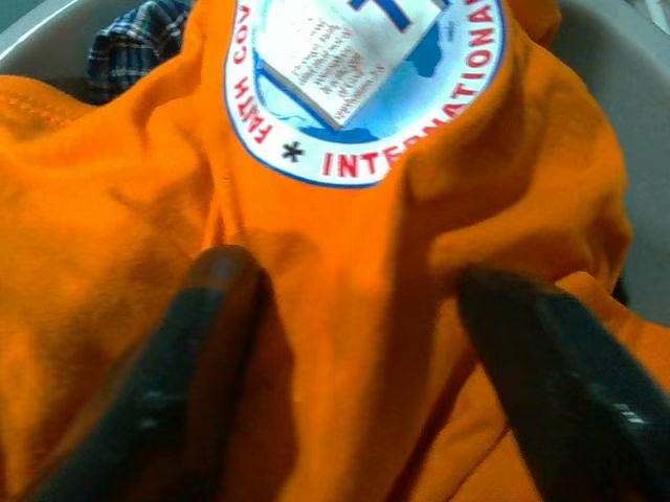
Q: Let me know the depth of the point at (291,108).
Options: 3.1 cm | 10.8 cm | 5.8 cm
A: 10.8 cm
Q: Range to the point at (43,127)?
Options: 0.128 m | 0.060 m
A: 0.128 m
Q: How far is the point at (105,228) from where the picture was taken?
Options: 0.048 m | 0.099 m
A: 0.099 m
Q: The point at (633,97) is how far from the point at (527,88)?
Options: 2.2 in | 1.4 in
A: 2.2 in
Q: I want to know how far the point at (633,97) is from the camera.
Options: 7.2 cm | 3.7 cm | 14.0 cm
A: 14.0 cm
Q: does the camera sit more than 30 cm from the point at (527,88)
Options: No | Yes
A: No
